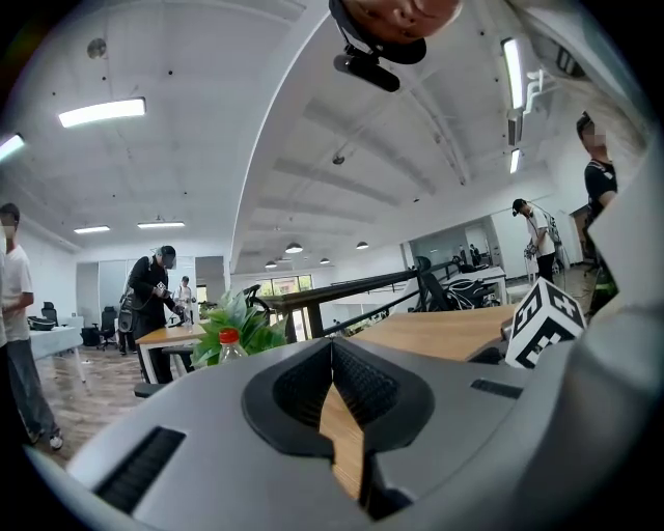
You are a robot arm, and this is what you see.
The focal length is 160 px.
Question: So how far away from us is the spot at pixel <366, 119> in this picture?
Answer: ~216.9 centimetres

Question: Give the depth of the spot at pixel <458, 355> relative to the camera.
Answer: ~35.3 centimetres

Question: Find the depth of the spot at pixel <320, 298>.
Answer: ~85.0 centimetres

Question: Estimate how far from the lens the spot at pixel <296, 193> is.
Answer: ~426.6 centimetres

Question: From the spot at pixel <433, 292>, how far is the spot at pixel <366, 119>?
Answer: ~297.9 centimetres

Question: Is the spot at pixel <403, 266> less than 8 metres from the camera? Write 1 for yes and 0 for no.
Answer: 1

